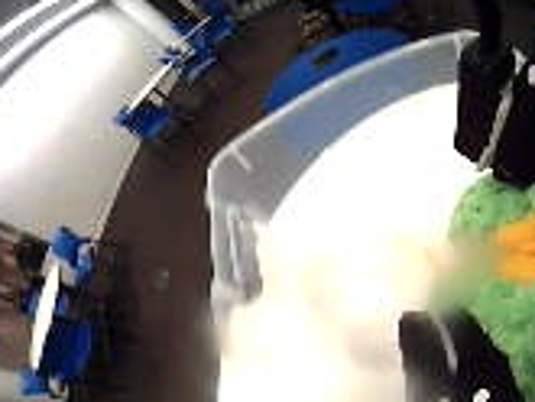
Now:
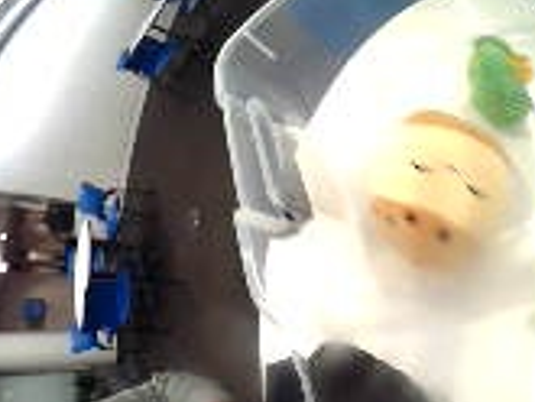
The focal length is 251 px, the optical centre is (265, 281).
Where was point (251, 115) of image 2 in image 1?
[226, 227]
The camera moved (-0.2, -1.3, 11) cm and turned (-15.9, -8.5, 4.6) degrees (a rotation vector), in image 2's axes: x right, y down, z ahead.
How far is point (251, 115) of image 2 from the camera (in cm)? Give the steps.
Match in image 1: (226, 227)
Lens distortion: too large to triangulate
Depth by eye ≈ 19.5 cm
